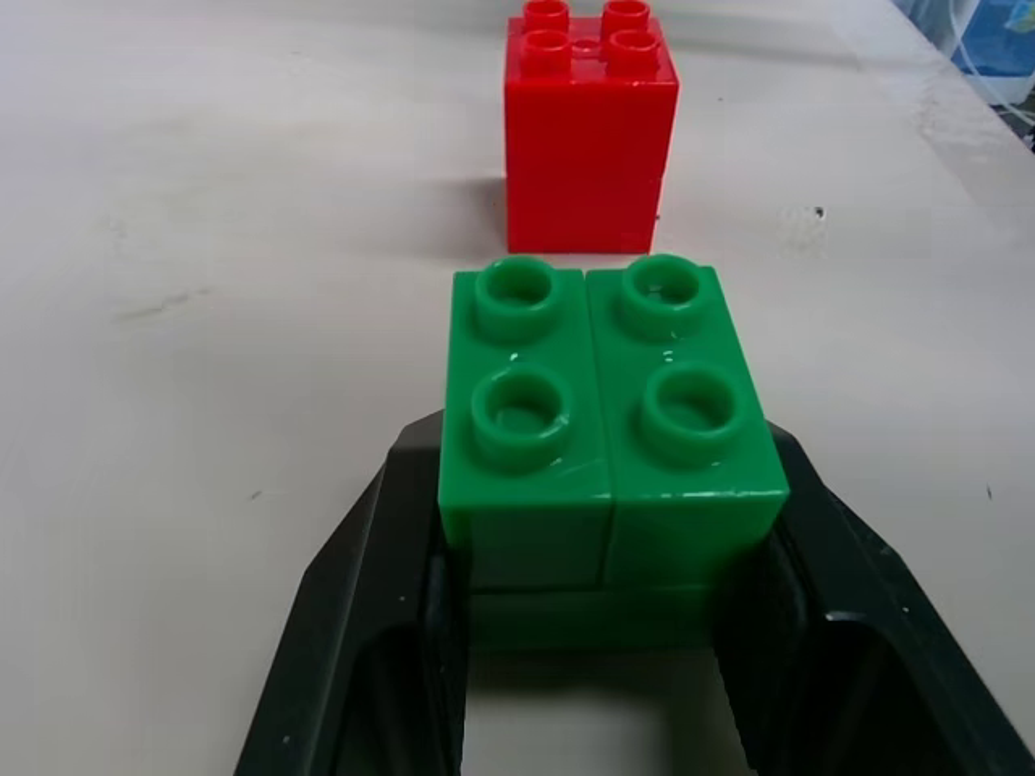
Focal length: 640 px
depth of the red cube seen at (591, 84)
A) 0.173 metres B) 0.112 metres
B
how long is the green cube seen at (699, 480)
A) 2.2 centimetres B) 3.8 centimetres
B
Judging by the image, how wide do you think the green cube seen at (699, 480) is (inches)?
0.7 inches
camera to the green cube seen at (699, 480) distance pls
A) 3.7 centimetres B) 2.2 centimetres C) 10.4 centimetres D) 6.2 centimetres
D
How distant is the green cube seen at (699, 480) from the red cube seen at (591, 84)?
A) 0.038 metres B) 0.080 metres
B
